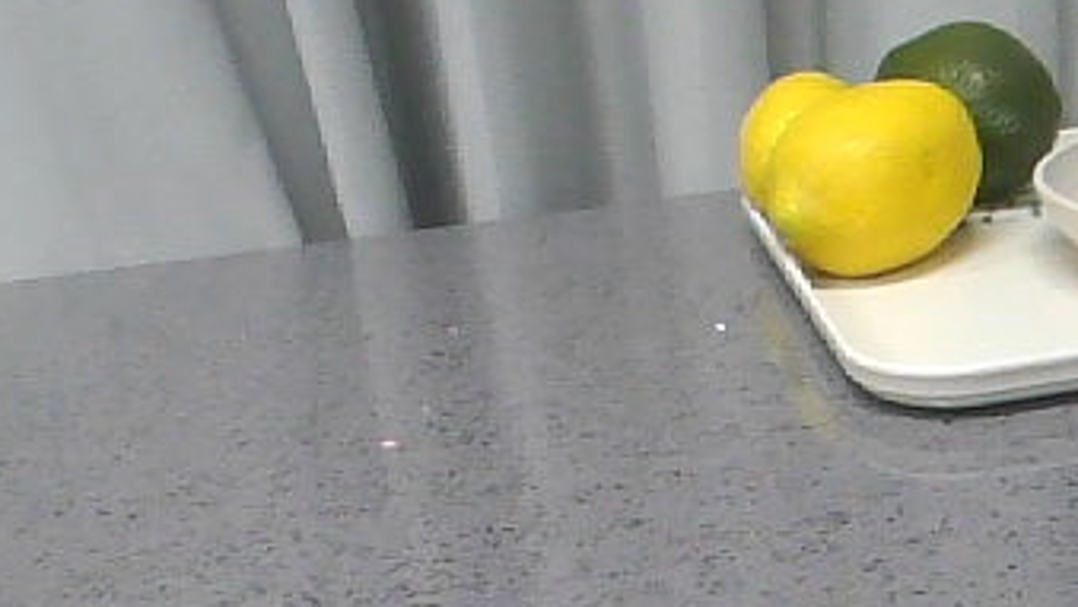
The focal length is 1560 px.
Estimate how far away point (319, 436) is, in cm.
46.5
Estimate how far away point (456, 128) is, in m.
0.70
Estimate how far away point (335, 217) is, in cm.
71.4
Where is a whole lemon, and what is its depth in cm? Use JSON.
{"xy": [876, 170], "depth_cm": 50.7}
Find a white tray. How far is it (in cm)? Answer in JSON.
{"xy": [1009, 316], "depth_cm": 48.4}
